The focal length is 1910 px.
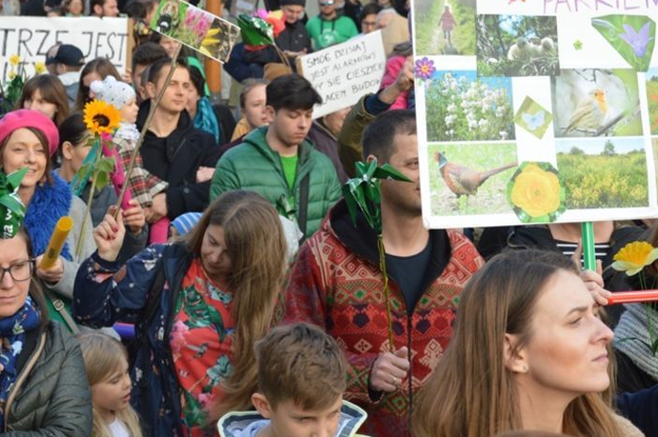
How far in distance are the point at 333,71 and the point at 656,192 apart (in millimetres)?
6763

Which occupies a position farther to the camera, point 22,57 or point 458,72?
point 22,57

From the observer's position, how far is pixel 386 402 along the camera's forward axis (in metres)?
5.16

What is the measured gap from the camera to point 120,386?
19.7 ft

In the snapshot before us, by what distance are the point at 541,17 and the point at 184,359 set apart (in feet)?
5.35

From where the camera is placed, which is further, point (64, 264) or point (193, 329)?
point (64, 264)

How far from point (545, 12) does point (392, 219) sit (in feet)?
2.50

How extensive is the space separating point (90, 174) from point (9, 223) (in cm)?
259

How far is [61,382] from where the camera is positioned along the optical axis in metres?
5.08

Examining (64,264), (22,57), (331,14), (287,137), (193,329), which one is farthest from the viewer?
(331,14)

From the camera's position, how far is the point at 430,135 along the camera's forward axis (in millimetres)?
4749

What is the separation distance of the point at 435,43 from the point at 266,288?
1.16m

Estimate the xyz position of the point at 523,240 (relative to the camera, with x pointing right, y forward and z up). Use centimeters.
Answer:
(64, 628, -7)

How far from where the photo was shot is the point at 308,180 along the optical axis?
8.35 meters

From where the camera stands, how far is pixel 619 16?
16.4 feet

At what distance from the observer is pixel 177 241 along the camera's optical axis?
597 cm

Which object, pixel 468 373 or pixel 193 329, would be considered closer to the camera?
pixel 468 373

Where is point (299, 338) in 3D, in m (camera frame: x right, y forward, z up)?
(-0.07, 4.46, -0.28)

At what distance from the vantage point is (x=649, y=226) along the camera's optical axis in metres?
7.25

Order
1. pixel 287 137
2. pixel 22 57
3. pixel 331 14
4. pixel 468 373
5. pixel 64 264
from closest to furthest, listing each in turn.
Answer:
pixel 468 373 < pixel 64 264 < pixel 287 137 < pixel 22 57 < pixel 331 14

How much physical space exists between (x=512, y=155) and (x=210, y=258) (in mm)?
1261

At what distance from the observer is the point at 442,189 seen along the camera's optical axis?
4728 millimetres

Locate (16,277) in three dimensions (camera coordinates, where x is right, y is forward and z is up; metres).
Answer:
(-0.83, 5.09, -0.16)
